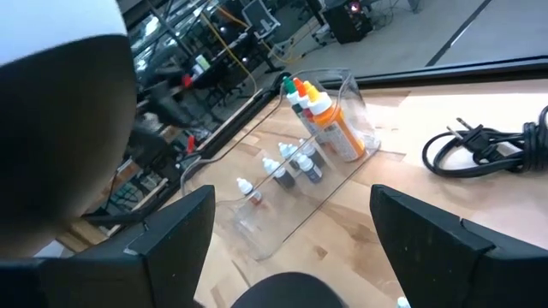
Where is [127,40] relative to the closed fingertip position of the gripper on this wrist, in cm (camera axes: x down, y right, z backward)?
(-6.8, -7.5, -1.3)

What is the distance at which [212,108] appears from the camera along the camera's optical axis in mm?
4753

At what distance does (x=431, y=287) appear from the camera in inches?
3.05

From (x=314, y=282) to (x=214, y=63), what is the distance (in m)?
4.486

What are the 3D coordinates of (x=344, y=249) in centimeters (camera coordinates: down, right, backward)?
(9.7, 7.1, -27.8)

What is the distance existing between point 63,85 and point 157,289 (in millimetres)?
73

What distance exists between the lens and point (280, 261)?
320 millimetres

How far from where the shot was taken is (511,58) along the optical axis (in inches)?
12.23

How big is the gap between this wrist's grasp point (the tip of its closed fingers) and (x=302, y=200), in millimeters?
274

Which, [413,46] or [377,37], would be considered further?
[377,37]

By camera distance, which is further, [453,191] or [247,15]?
[247,15]

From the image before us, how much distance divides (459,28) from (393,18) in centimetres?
125.0

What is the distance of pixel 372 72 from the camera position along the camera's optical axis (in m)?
2.540

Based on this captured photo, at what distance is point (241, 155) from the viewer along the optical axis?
0.642 meters

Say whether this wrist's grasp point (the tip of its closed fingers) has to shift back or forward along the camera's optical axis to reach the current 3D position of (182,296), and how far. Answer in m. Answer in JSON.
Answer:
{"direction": "back", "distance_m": 0.033}

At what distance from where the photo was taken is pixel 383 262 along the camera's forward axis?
0.798 feet

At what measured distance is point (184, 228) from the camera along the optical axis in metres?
0.075

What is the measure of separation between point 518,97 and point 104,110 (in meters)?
0.364

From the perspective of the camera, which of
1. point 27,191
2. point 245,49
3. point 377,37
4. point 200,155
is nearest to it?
point 27,191

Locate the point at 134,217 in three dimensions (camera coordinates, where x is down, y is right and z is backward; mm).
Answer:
(164, -346, -695)

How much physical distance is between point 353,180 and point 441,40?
2401 millimetres

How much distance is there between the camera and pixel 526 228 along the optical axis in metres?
0.196

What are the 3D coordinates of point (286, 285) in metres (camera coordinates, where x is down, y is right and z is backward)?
(0.122, 0.012, -0.254)

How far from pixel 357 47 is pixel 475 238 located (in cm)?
358.5

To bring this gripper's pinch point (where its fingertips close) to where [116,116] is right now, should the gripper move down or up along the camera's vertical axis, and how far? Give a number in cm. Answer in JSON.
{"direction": "up", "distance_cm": 3.3}

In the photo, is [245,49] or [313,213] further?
[245,49]

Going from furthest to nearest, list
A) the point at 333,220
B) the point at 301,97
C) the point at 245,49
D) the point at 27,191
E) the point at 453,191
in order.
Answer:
the point at 245,49 → the point at 301,97 → the point at 333,220 → the point at 453,191 → the point at 27,191
